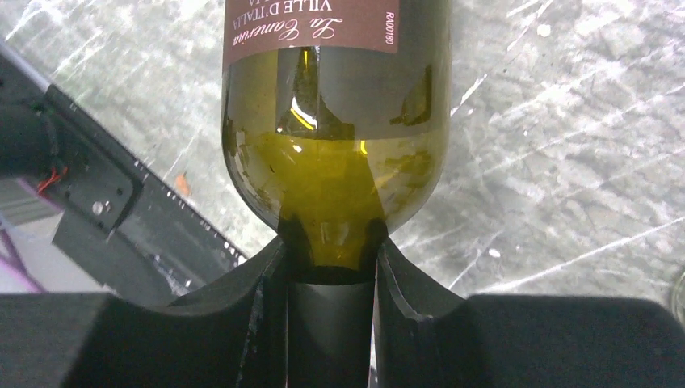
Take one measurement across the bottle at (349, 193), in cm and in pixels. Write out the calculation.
True size ≈ 6.0 cm
Endpoints: (240, 193), (430, 193)
Size in the image = 430 - 240 = 190 px
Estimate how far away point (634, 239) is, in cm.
21.8
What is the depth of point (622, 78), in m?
0.203
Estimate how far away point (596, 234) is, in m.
0.222
